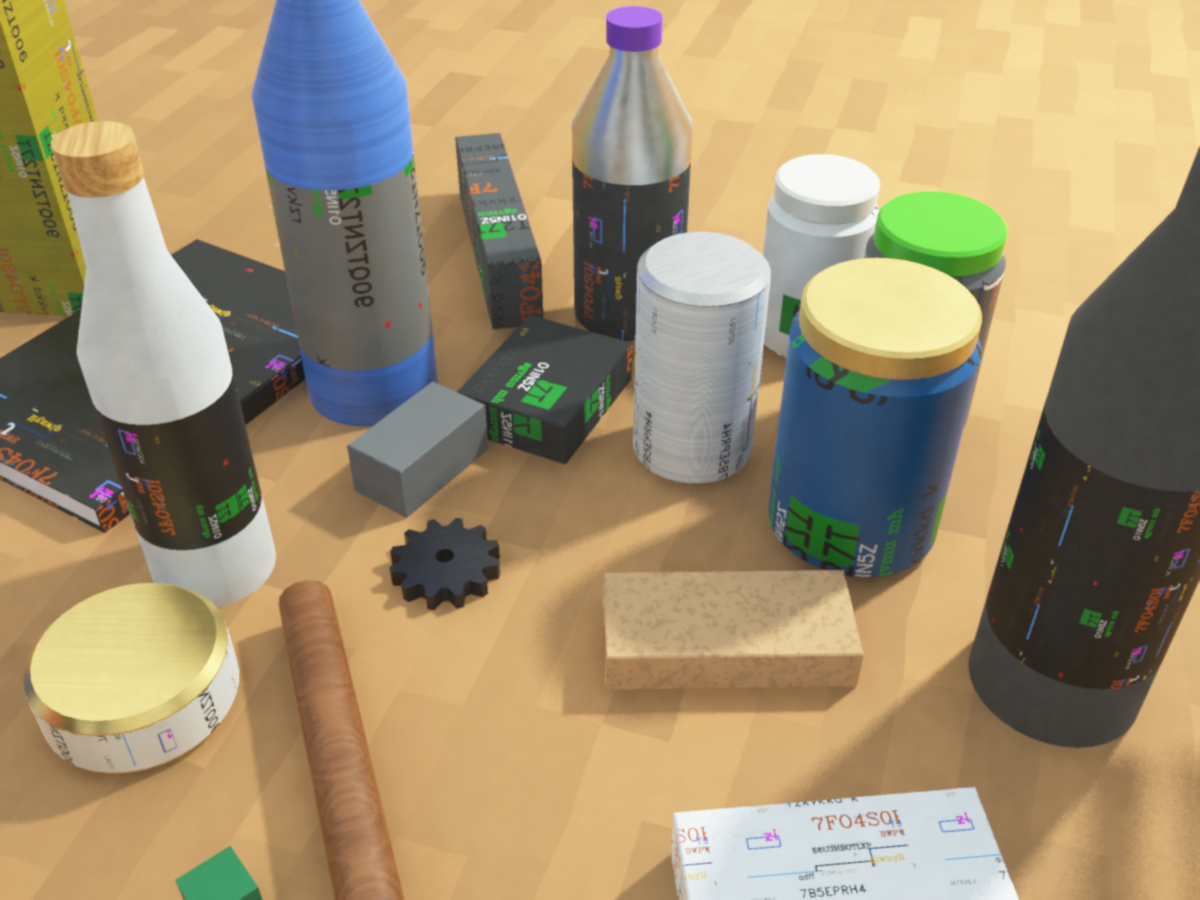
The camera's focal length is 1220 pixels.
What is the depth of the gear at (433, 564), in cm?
59.3
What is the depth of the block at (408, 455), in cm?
65.2
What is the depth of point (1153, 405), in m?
0.42
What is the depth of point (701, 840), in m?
0.46
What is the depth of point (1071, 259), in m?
0.84
